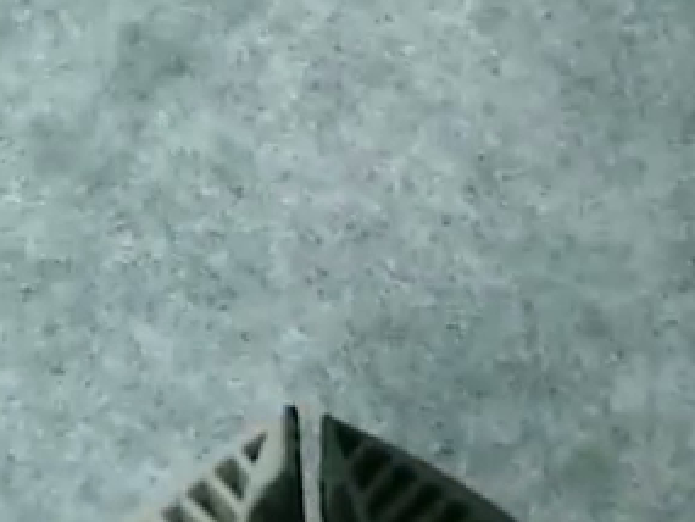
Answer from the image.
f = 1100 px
### Tell me the distance from the viewpoint to the point at (379, 159).
It's roughly 173 millimetres from the lens.

### If I'm looking through this camera, how far away is the point at (49, 506)?
I'd say 164 millimetres.

### Work out how far the point at (662, 145) is from the camera's viewpoint.
Roughly 176 millimetres from the viewpoint.

### Estimate the distance from the camera to the point at (157, 250).
It's roughly 170 millimetres from the lens.

### Guess how far the point at (669, 171) is from the lens.
175 millimetres.

